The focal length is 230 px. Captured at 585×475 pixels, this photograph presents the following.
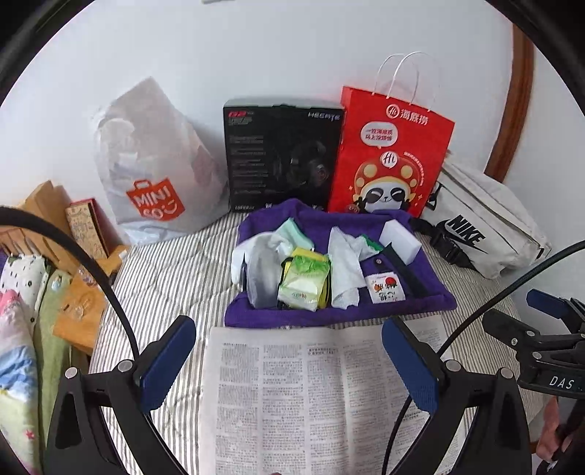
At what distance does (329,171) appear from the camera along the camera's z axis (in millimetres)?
415

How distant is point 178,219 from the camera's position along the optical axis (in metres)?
0.377

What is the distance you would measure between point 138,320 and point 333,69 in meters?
0.583

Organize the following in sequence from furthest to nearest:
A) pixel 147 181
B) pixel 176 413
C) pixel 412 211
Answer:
1. pixel 412 211
2. pixel 147 181
3. pixel 176 413

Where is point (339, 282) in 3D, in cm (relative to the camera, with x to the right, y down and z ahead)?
(7.0, 4.1, 30.7)

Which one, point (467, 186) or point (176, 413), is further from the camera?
point (467, 186)

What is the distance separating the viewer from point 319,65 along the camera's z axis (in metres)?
0.321

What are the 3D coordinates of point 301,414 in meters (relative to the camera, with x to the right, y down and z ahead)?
(0.015, 0.201, 0.227)

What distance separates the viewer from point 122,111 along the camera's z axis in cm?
17.5

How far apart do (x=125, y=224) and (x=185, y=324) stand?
40.6cm

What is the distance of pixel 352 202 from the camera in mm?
449

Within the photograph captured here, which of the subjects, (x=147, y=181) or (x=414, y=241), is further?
(x=414, y=241)

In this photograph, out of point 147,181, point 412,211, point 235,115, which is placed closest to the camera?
point 147,181

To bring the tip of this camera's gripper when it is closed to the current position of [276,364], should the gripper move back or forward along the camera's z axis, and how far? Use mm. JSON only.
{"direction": "forward", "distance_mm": 143}

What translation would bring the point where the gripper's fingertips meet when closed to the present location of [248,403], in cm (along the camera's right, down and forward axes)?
(-5.1, 15.4, 10.4)

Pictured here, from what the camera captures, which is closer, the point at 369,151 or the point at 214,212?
the point at 369,151

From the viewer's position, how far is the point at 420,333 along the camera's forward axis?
0.294 meters

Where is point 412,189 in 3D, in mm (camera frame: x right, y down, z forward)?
(267, -140, 418)

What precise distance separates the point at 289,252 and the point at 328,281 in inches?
3.10

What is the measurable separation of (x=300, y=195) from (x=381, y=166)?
0.177 m

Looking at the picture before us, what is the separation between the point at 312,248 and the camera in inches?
15.90

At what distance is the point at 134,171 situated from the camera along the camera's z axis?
0.255 m

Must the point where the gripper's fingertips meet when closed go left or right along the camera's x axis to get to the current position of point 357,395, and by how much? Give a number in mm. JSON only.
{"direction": "right", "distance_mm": 90}

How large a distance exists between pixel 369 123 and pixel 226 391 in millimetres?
472

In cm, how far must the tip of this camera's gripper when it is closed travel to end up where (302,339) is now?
19.1

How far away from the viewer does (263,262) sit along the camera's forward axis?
33.5 centimetres

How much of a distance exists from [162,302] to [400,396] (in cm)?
39.5
